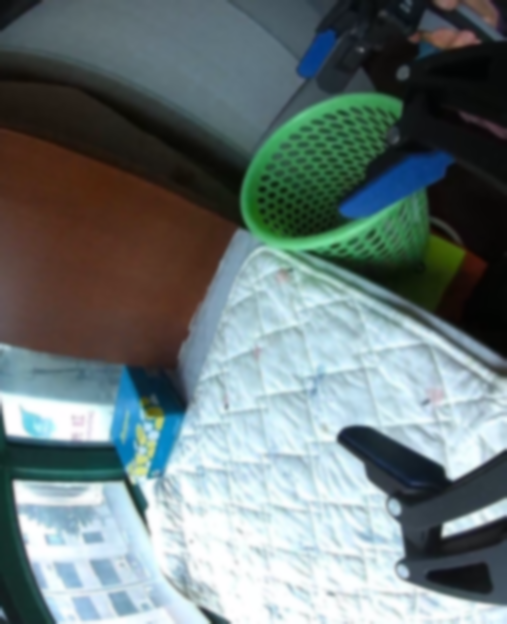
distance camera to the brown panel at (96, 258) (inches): 12.7
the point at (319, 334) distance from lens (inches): 11.4
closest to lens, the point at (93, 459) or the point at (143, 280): point at (143, 280)
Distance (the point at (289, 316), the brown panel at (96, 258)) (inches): 11.1
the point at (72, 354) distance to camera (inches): 13.9
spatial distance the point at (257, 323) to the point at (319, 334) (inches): 4.0
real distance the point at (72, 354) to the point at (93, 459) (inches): 18.5
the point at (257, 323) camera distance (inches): 14.3
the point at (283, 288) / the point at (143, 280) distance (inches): 8.5
